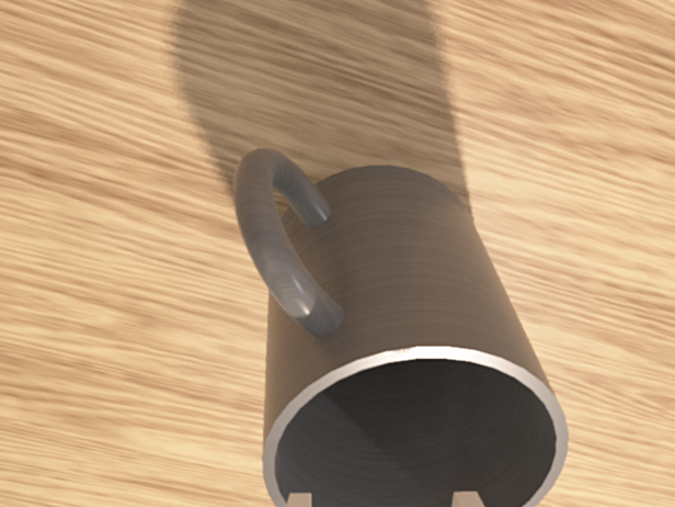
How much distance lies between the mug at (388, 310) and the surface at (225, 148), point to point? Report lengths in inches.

3.6 inches.

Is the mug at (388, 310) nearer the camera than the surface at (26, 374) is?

Yes.

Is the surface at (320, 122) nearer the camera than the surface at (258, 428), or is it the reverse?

The surface at (320, 122).

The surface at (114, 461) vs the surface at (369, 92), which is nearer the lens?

The surface at (369, 92).

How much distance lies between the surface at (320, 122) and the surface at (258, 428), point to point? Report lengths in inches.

5.6 inches.

